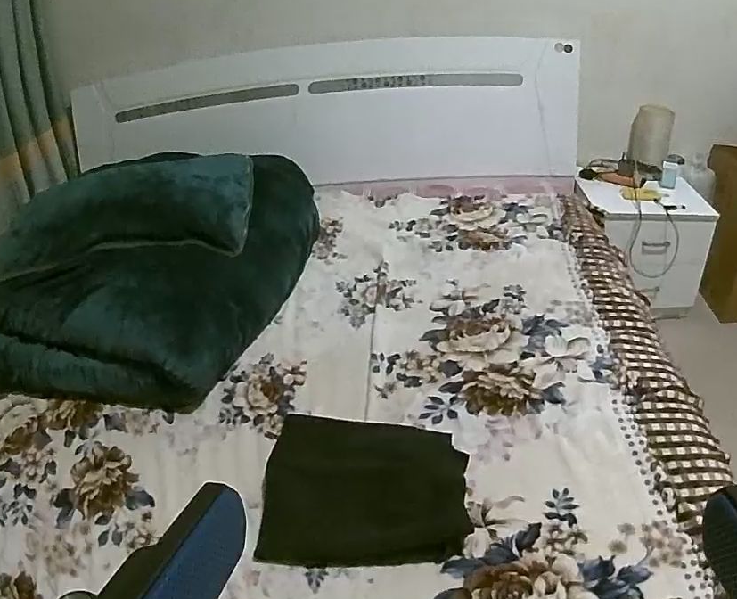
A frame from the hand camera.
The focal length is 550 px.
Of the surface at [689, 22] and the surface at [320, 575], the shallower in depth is the surface at [320, 575].
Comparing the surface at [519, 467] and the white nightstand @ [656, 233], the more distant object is the white nightstand @ [656, 233].
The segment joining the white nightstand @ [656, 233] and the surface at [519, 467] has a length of 3.6 ft.
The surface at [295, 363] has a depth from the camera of 3.5 ft.
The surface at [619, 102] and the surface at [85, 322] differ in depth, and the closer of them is the surface at [85, 322].
